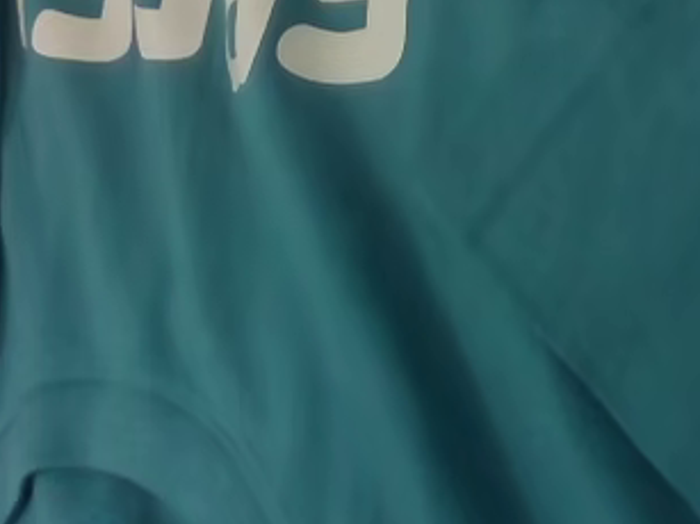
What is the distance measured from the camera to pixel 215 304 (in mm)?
332

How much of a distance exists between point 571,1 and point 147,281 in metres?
0.140

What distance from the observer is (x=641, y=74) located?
25.2cm

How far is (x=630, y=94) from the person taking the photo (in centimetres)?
25.3

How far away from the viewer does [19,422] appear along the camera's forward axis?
386 millimetres

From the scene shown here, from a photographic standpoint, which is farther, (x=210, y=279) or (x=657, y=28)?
(x=210, y=279)

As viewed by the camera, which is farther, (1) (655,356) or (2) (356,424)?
(2) (356,424)

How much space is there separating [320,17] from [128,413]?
0.368 feet

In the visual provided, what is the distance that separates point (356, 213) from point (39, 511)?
13.8 centimetres

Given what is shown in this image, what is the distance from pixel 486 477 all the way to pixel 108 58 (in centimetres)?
17.0

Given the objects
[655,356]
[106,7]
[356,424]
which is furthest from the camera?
[106,7]

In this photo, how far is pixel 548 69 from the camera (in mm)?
267

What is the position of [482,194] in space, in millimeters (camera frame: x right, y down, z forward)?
(26, -14, 276)

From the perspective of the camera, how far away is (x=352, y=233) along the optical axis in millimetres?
297

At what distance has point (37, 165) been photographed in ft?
1.296

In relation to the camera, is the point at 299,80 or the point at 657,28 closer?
the point at 657,28

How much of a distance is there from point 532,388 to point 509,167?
1.75 inches

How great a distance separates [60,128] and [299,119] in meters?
0.102

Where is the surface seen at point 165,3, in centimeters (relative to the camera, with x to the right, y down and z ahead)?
(-4.6, -6.5, 35.7)

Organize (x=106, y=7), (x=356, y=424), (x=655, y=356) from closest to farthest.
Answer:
(x=655, y=356), (x=356, y=424), (x=106, y=7)

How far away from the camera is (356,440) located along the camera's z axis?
0.292 m

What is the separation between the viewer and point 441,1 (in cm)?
28.9

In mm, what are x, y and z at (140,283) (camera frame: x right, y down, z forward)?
(-53, 6, 355)
